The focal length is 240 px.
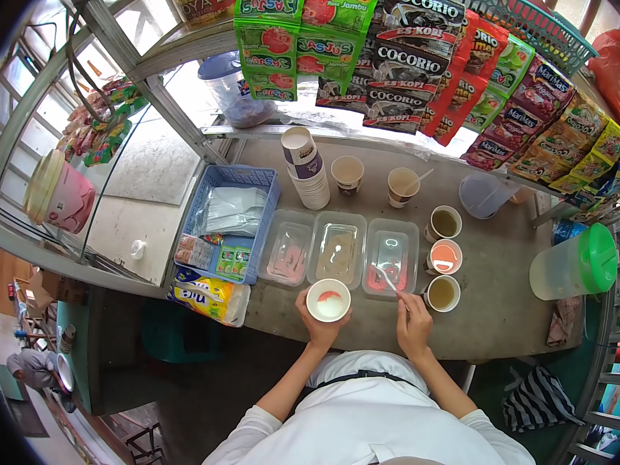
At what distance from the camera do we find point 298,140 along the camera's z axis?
39.2 centimetres

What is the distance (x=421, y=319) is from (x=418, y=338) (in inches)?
1.47

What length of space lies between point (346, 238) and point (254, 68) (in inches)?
17.02

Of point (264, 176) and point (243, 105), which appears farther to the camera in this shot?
point (264, 176)

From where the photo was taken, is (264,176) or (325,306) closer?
(325,306)

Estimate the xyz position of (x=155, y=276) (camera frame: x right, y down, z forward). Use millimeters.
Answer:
(-399, 112, 513)

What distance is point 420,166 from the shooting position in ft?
2.067

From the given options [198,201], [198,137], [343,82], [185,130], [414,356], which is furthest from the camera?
[198,201]

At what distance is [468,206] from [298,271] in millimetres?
488

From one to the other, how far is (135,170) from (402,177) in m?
0.884

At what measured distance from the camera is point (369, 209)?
600 millimetres

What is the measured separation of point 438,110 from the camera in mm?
233

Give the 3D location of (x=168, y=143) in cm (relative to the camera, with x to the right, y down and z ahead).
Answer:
(-50.0, -30.3, 68.4)

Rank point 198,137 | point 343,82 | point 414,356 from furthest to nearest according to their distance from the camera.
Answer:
point 198,137 > point 414,356 > point 343,82

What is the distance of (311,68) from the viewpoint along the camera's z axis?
0.752 ft

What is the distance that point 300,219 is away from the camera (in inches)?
24.28

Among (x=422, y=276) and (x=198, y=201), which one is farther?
(x=198, y=201)

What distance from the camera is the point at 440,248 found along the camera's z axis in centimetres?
56.7

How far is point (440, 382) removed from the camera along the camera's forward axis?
1.056 feet

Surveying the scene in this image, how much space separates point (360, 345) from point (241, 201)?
45.5 cm

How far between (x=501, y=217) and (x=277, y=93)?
67.7 cm

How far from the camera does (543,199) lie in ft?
1.602

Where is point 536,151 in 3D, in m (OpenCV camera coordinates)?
(0.336, -0.122, 0.217)
